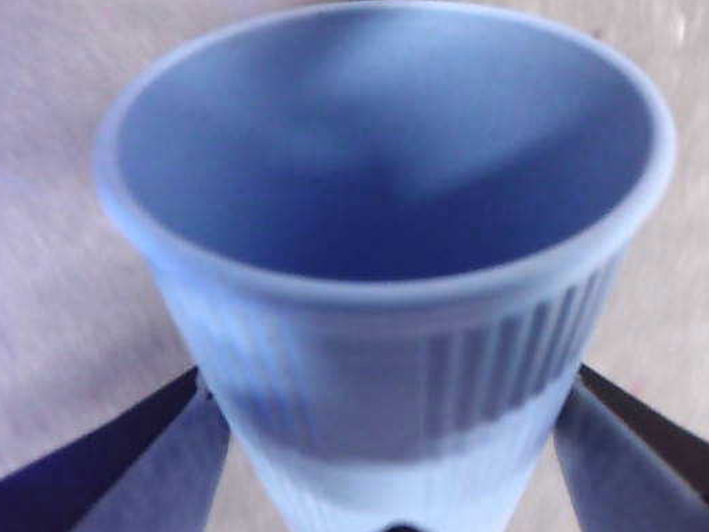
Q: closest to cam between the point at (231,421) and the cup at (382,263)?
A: the point at (231,421)
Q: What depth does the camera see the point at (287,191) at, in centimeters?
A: 14.1cm
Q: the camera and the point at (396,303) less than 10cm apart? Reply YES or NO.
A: YES
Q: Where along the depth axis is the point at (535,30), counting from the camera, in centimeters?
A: 12.0cm
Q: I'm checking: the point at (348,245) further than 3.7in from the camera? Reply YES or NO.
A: YES
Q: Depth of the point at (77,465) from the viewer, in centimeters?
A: 8.7cm
